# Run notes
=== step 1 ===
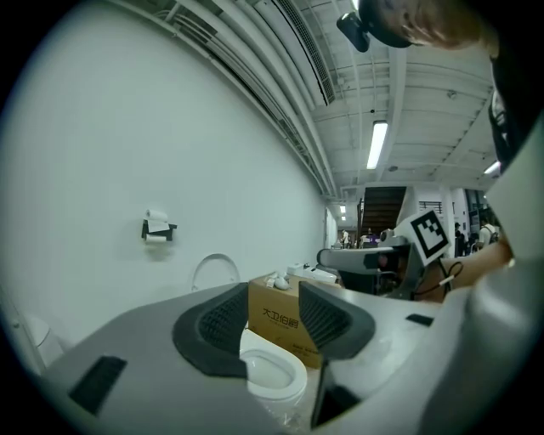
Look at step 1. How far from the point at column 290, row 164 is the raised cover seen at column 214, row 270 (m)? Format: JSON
{"answer_m": 1.91}

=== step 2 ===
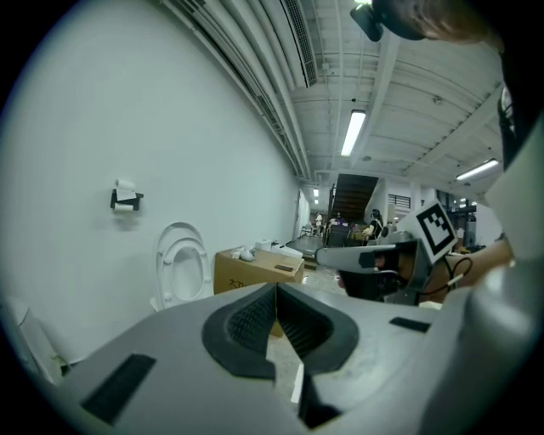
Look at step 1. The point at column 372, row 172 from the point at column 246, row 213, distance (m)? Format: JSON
{"answer_m": 3.49}

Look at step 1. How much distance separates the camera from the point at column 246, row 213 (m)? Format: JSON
{"answer_m": 1.19}

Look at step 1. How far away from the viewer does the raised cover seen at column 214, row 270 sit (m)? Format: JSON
{"answer_m": 0.68}

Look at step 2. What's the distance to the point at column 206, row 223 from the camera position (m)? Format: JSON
{"answer_m": 1.09}

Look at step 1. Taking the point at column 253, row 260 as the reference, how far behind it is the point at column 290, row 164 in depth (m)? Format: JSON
{"answer_m": 0.76}

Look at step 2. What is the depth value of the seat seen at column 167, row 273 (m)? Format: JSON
{"answer_m": 0.51}

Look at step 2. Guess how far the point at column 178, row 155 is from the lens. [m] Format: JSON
{"answer_m": 0.74}

